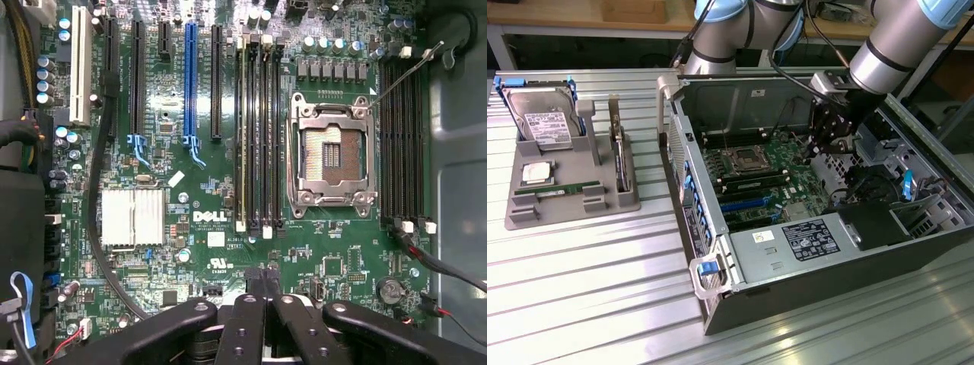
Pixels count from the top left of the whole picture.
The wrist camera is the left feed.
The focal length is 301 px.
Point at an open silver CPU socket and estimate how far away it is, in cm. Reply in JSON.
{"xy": [330, 156], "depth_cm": 24.9}
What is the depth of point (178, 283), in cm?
23.3
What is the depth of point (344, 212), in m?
0.251
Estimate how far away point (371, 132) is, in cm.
25.4
